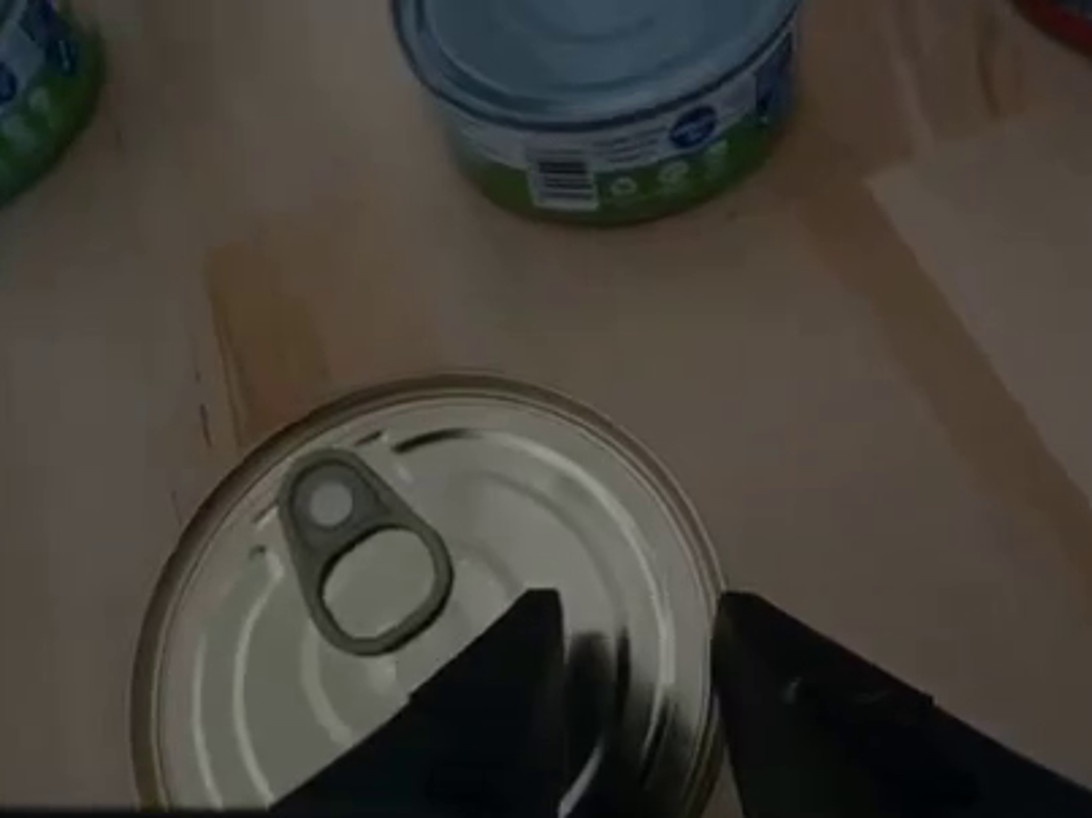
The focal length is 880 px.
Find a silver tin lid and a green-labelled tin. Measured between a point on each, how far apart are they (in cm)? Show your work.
Silver tin lid: at (548, 58), depth: about 16.7 cm
Green-labelled tin: at (613, 88), depth: about 16.2 cm
Gap across the image: about 1.5 cm
Depth gap = 16.7 - 16.2 = 0.5 cm
Straight-line distance = sqrt(gap across the image^2 + depth gap^2) = sqrt(1.5^2 + 0.5^2) = 1.6 cm
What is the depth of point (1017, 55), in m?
0.19
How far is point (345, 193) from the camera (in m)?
0.21
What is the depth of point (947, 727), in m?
0.07
